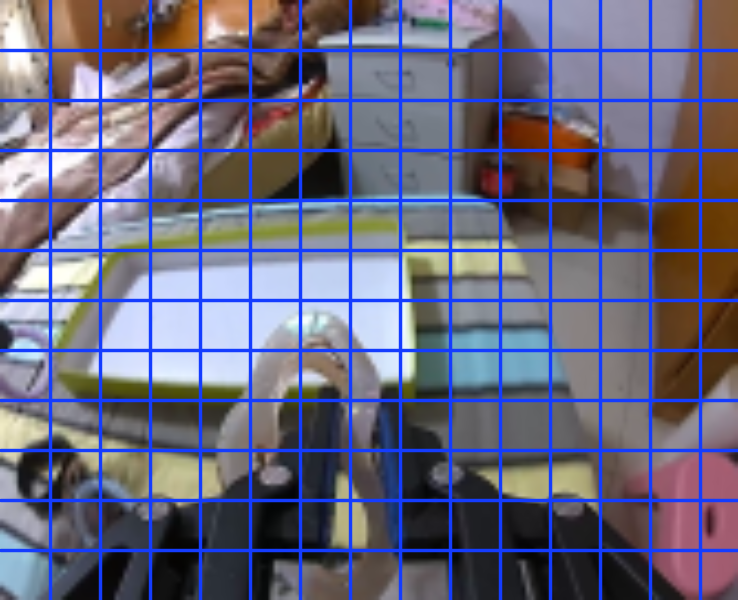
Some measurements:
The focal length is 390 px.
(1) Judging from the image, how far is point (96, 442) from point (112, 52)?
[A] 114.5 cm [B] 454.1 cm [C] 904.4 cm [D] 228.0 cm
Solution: D
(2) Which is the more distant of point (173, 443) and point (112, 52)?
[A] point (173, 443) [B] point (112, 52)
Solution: B
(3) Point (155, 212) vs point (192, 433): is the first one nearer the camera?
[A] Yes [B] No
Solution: B
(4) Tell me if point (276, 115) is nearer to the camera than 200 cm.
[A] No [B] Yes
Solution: B
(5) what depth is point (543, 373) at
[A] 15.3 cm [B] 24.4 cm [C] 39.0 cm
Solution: B
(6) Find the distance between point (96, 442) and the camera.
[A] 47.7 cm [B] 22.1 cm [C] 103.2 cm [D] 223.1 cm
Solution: B
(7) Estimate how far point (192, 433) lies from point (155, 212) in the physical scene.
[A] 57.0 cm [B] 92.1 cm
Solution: A
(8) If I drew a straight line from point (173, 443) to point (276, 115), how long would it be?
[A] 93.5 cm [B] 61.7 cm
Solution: A
